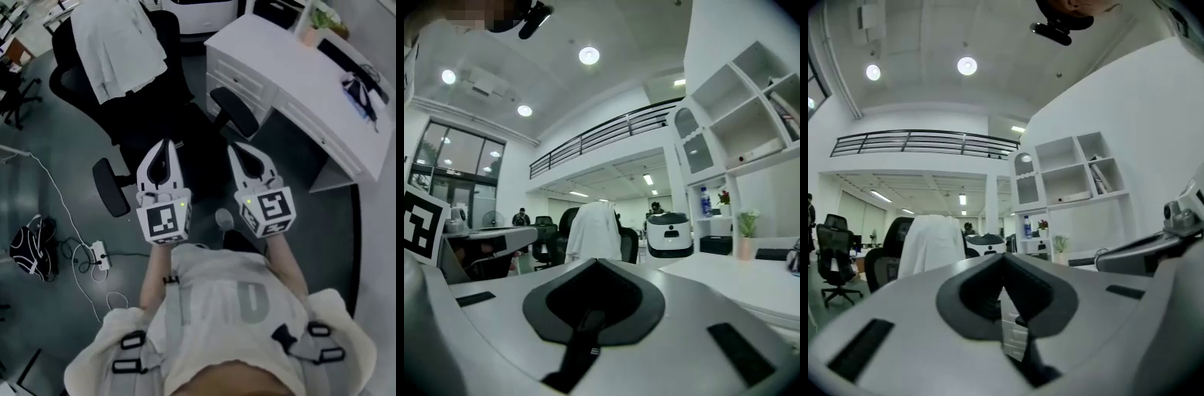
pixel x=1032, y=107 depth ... 3.81 m
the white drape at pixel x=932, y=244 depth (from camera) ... 0.38 m
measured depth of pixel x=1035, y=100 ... 3.66 m
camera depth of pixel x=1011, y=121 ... 3.96 m
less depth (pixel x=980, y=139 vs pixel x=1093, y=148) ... pixel x=1093, y=148
